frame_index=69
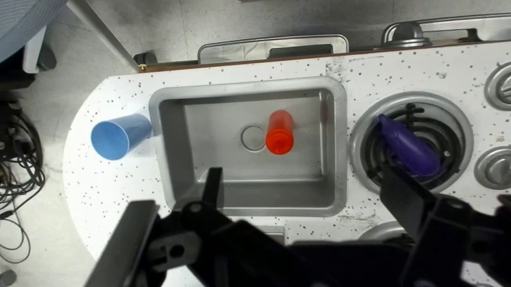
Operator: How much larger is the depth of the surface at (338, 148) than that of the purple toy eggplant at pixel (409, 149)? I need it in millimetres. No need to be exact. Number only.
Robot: 52
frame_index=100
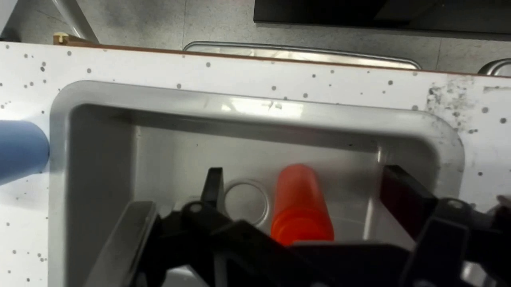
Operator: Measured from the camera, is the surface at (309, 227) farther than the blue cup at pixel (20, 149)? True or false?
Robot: false
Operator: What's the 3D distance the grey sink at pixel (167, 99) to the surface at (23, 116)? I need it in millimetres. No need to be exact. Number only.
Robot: 106
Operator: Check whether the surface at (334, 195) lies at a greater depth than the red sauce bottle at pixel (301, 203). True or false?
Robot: true
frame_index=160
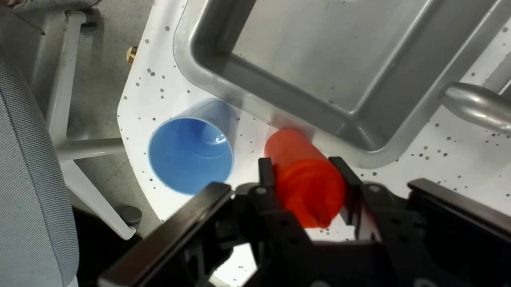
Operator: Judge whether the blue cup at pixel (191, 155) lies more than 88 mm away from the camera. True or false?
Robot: true
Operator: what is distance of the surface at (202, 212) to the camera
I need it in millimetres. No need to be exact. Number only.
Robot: 109
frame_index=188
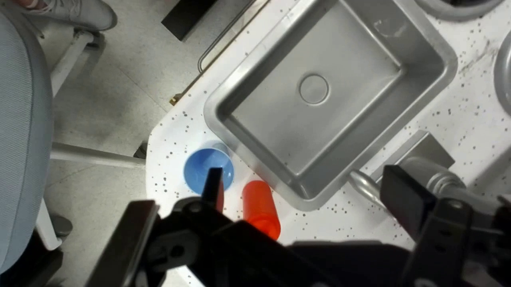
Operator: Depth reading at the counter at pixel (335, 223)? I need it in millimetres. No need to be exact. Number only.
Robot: 341
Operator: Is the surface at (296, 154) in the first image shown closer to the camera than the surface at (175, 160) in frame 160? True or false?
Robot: false
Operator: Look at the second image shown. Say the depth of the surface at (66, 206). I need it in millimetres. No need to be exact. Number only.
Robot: 198
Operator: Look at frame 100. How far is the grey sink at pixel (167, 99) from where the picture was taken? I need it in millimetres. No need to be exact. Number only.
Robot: 169
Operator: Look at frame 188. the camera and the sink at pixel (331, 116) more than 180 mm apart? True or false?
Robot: true
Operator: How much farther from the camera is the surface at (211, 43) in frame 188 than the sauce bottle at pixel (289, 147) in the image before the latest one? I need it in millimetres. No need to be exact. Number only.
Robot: 674
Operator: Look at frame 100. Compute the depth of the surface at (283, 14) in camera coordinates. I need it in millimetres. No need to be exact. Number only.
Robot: 670
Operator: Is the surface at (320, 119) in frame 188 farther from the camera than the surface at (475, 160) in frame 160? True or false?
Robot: true
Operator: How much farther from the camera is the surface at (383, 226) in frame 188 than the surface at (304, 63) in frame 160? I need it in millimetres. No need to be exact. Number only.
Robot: 105
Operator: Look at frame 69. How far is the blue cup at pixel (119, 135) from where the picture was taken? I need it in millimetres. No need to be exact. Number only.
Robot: 338
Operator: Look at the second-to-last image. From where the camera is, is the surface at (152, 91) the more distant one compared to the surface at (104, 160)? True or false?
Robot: false
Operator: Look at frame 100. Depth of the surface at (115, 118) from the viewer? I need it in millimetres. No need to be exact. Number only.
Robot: 222
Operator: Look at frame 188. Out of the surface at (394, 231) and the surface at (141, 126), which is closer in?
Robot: surface at (394, 231)
